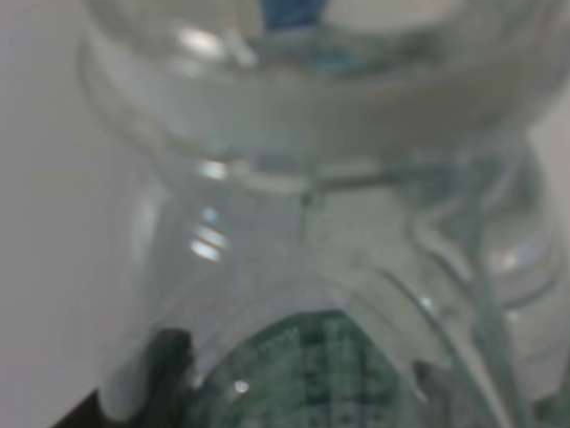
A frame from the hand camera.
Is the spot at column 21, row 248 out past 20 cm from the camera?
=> Yes
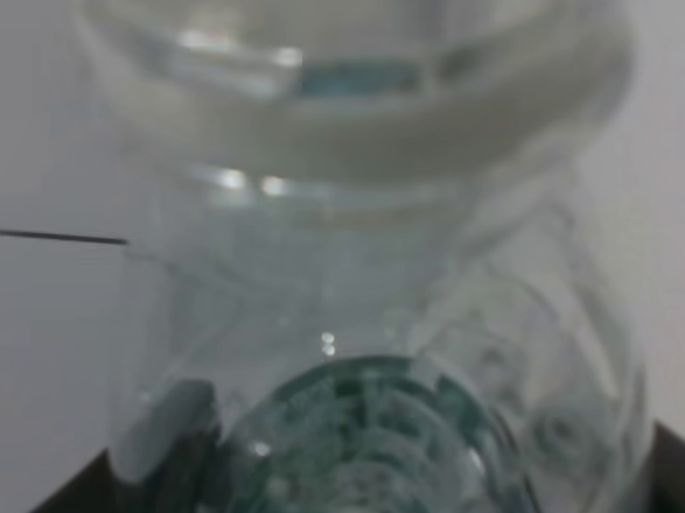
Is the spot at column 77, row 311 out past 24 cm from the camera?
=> Yes
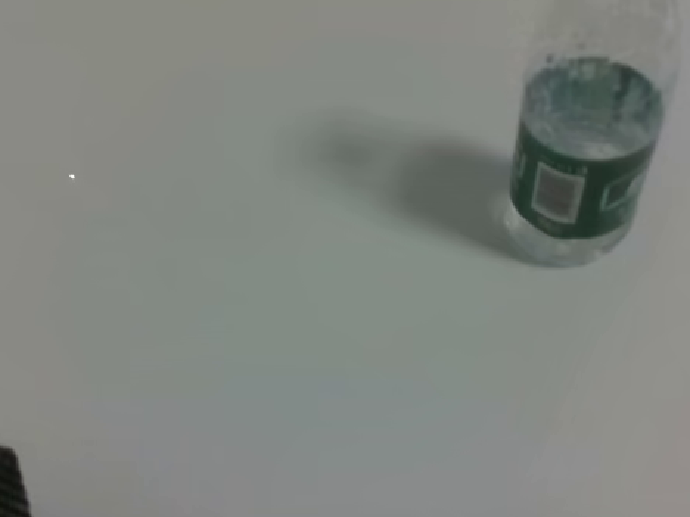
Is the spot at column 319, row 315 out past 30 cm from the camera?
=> Yes
